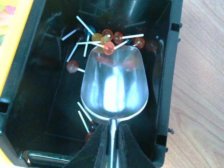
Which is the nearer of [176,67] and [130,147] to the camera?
[130,147]

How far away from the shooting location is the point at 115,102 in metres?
0.111

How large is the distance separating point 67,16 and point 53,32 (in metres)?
0.033

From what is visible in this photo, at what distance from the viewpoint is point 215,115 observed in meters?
0.180

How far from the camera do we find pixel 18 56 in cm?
9.9

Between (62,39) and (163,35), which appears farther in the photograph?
(62,39)

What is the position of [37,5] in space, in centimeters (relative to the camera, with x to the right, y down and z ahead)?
(-5.9, -6.1, 10.6)

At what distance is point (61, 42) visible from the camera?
154 mm

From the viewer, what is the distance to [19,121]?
0.349 ft

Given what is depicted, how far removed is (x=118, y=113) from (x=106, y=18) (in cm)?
11.3

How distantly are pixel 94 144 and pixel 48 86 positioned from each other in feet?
0.344

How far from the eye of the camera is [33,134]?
134mm

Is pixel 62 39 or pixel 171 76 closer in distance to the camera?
pixel 171 76

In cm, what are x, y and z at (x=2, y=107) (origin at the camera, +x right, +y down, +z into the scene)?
(-7.5, 1.6, 9.3)

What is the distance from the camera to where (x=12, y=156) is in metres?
0.111

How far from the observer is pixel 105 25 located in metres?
0.170

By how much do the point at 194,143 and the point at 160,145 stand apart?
0.363ft
